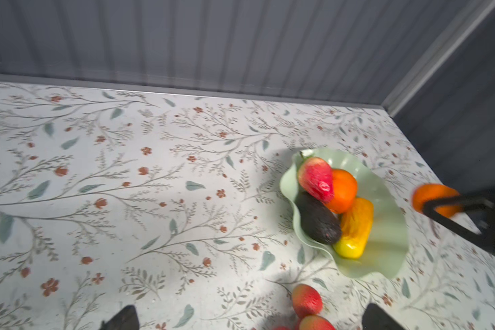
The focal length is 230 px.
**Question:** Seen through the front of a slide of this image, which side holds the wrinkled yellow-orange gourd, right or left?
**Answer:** right

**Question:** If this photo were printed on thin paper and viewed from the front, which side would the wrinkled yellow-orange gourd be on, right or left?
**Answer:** right

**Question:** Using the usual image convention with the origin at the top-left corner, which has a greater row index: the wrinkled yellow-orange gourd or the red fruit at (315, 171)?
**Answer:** the wrinkled yellow-orange gourd

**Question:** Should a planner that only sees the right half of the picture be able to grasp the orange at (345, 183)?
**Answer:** yes

